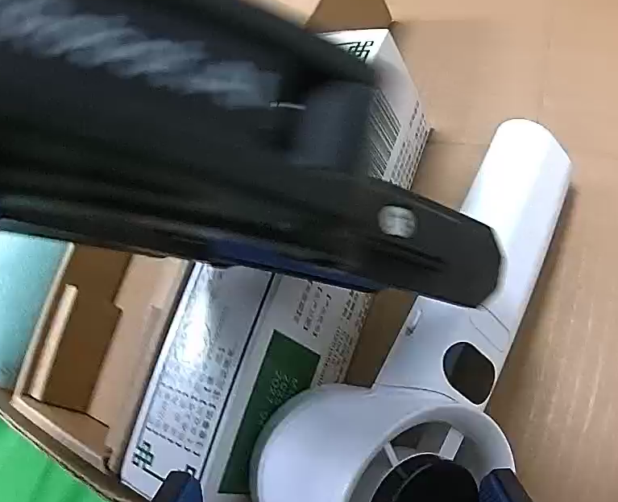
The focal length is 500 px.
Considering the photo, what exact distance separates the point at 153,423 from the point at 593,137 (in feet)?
0.617

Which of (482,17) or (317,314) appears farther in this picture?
(482,17)

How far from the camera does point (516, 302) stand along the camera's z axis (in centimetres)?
13.9

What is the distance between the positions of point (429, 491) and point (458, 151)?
14.3cm

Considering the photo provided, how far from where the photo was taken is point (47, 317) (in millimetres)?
196

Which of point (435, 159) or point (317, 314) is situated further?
point (435, 159)

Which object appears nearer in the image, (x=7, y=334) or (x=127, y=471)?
(x=127, y=471)

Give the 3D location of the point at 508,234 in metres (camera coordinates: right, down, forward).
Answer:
(0.060, -0.006, 0.141)

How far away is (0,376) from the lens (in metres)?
0.190

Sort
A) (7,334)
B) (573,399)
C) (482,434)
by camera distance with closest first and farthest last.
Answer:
(482,434)
(573,399)
(7,334)

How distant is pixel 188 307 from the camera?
14.5 cm

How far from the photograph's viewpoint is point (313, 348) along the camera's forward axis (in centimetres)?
14.7

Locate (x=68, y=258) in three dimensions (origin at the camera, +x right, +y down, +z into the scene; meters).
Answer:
(-0.108, 0.000, 0.203)

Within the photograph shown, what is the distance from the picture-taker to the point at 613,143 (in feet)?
0.534

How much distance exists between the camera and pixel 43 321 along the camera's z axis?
195mm

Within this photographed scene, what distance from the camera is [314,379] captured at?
150 mm

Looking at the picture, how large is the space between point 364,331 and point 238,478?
0.072 metres

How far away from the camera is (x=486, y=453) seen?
11.5cm

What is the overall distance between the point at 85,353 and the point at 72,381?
14mm

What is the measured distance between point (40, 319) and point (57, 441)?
0.057 m

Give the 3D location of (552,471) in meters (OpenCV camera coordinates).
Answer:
(0.075, 0.065, 0.127)

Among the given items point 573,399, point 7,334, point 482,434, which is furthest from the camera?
point 7,334

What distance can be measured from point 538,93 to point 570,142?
1.21 inches
